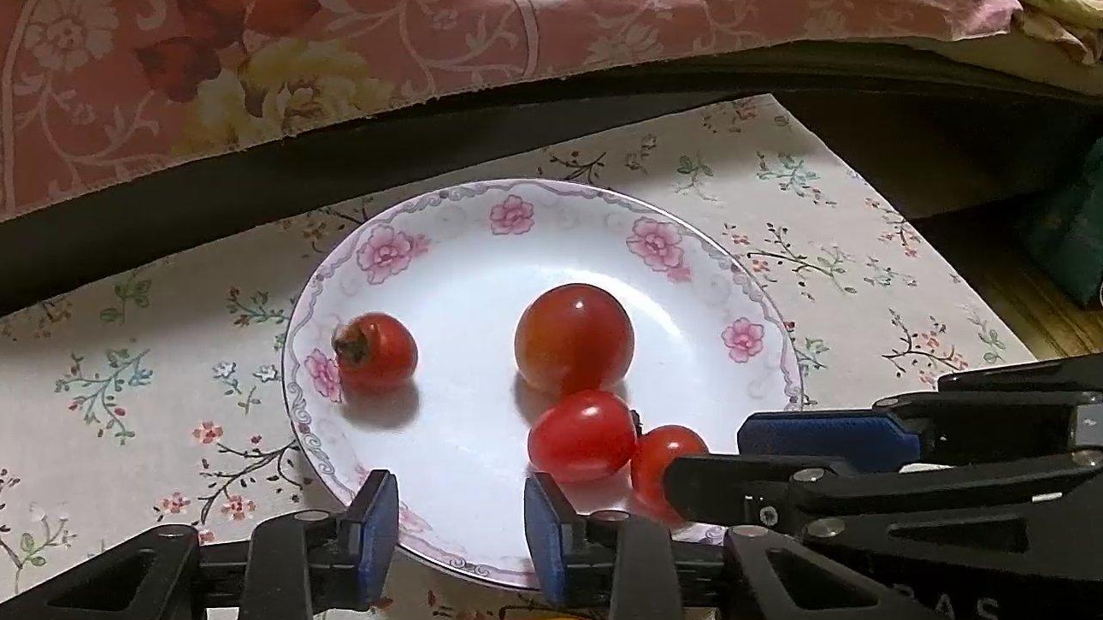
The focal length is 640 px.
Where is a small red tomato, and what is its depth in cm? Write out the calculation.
Pixel: (583, 439)
Edges: (528, 449), (634, 425)
Apparent size = sqrt((634 - 528)^2 + (449 - 425)^2) = 109 px
True size ≈ 3.5 cm
Distance from the camera = focal length * true size / apparent size = 640 * 3.5 / 109 = 20.6 cm
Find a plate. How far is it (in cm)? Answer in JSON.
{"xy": [455, 261], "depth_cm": 27.3}
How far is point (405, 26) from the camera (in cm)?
25.5
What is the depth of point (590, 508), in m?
0.204
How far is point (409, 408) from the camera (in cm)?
22.9
